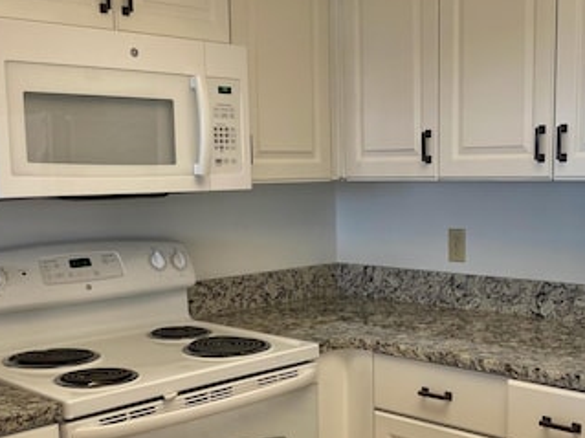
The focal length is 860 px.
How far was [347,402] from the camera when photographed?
250 centimetres

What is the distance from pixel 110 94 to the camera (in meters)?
2.22

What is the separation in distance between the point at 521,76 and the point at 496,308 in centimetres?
80

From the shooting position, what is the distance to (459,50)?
2543 mm

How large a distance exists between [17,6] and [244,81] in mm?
635

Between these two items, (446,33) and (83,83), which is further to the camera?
(446,33)

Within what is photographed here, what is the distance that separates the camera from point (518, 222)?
275 cm

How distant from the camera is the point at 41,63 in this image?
2091 mm

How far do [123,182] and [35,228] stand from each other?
0.42 meters

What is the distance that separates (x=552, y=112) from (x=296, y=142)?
824 mm

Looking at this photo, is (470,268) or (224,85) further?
(470,268)

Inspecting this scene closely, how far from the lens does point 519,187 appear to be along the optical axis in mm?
2737

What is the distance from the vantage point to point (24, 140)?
2.07m

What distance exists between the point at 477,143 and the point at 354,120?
19.1 inches

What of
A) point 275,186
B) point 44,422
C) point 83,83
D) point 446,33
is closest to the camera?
point 44,422

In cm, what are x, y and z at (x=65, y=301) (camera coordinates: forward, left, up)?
(245, 63, -23)

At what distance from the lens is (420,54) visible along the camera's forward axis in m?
2.65

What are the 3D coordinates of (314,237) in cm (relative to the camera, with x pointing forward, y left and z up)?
(324, -8, -7)

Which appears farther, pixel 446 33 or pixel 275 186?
pixel 275 186

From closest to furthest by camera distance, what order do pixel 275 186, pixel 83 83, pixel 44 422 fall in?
pixel 44 422, pixel 83 83, pixel 275 186

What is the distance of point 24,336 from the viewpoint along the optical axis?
7.85 ft

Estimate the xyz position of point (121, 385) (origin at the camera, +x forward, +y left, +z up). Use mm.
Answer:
(1975, 386, -380)

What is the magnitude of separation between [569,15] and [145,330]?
4.90 feet
